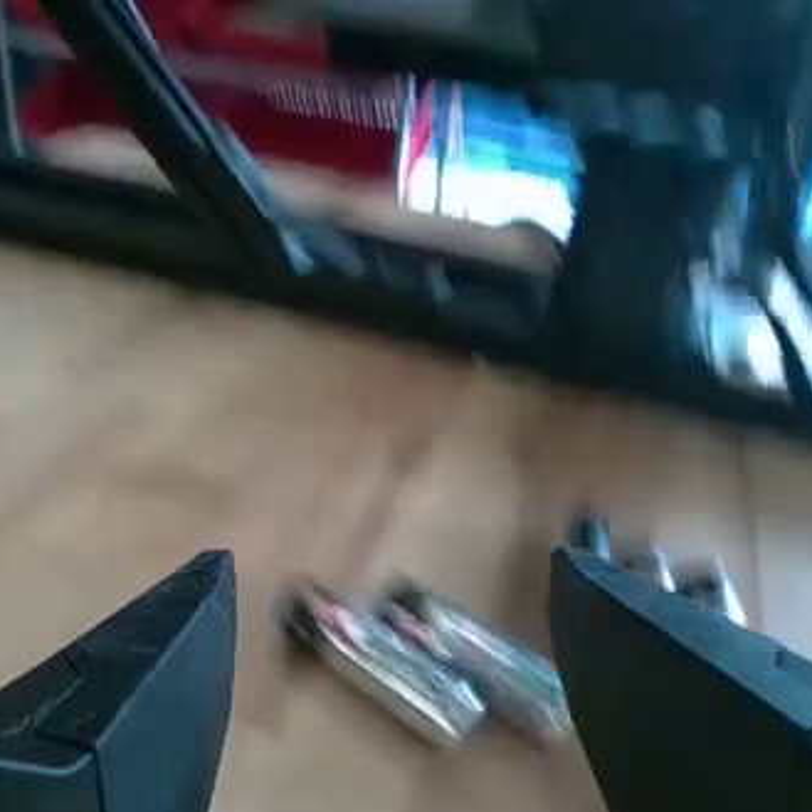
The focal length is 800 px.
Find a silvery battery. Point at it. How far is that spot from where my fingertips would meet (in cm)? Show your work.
Where the fingertips would meet: pixel (406, 580), depth: about 10.9 cm
Silvery battery: pixel (420, 689), depth: about 17.0 cm
Ahead = object depth - fingertip depth = 17.0 - 10.9 = 6.1 cm
Right of the fingertips: about 0.9 cm
Down from the fingertips: about 3.3 cm
Straight-line distance = sqrt(ahead^2 + right^2 + down^2) = sqrt(6.1^2 + 0.9^2 + 3.3^2) = 7.0 cm
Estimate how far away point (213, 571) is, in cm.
9.7
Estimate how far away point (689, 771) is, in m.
0.073
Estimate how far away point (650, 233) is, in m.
0.266
